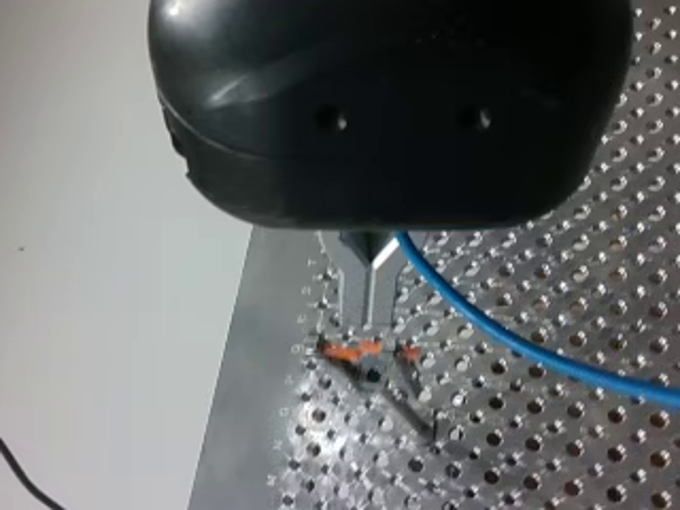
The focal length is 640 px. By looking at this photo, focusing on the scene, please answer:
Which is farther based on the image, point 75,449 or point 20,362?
point 20,362

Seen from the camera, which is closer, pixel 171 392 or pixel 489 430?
pixel 489 430

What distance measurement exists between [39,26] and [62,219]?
0.25 meters

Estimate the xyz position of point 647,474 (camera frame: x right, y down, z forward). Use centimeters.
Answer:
(15.4, 11.0, 32.9)

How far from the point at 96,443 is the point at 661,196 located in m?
0.39

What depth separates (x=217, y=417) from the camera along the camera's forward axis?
0.40 meters

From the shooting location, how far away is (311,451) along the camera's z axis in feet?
1.25

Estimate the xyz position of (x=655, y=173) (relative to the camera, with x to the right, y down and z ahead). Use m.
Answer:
(0.186, -0.048, 0.392)

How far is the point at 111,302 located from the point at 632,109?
37.4 centimetres

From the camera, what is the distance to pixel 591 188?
15.71 inches

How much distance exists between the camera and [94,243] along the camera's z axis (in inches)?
19.45

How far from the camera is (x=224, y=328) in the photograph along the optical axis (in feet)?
1.42

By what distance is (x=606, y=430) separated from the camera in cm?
34.2

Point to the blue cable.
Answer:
(542, 353)

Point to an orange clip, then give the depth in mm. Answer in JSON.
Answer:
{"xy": [349, 351], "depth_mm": 226}

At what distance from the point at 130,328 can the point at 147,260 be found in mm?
52

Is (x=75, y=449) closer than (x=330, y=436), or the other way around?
(x=330, y=436)

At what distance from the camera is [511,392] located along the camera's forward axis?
361 mm

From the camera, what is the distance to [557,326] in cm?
37.0
